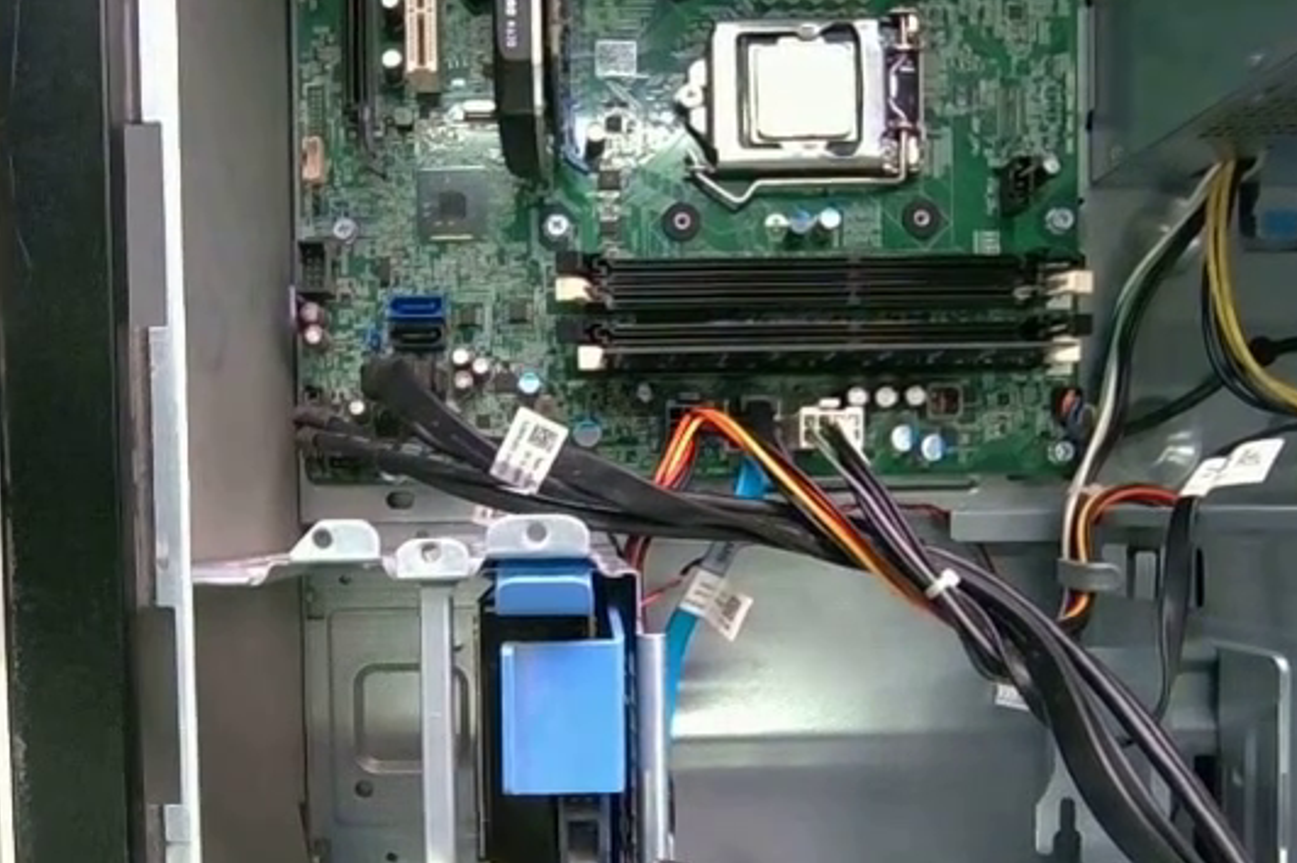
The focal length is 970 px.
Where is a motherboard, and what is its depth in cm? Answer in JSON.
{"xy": [625, 191], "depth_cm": 30.0}
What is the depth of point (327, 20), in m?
0.30
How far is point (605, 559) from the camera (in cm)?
17.9
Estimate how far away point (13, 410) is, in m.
0.14
